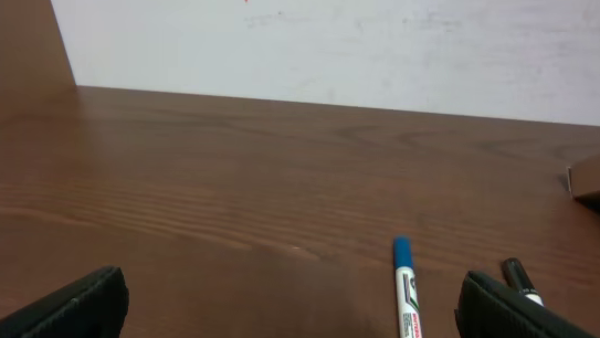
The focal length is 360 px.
Give the depth of the point at 369,254 relative to the camera.
A. 0.333 meters
B. 0.892 meters
C. 0.204 meters
D. 0.545 meters
=> A.
Relative to the point at 380,281, how far back does the point at 557,165 sit?
A. 0.157 meters
B. 0.096 meters
=> A.
What's the distance from my viewpoint to the point at 254,224?
A. 0.849 meters
B. 0.559 meters
C. 0.368 meters
=> C.
Which has the lower depth value, the point at 217,73 or the point at 166,210?
A. the point at 217,73
B. the point at 166,210
=> B.
How far is the point at 178,201 from where the picture was taken?
A. 0.399 meters
B. 0.250 meters
C. 0.637 meters
=> A.
Based on this photo, what's the distance between the point at 254,224 and the point at 380,281?
A. 0.631 meters
B. 0.291 meters
C. 0.135 meters
D. 0.062 meters
=> C.
